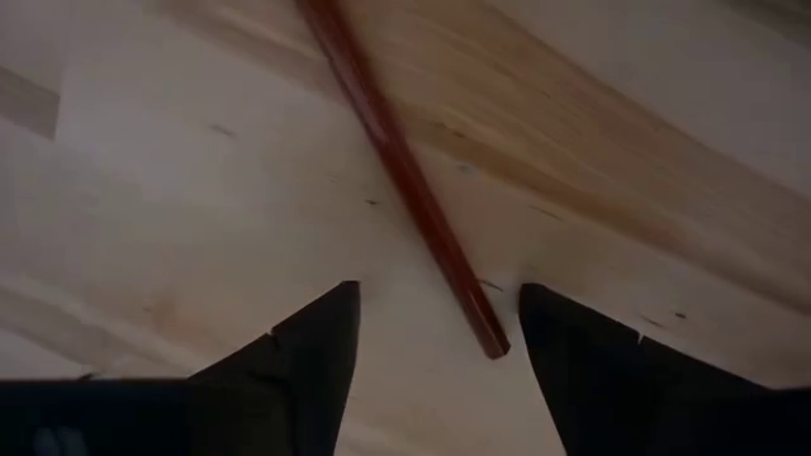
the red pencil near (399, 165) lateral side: left
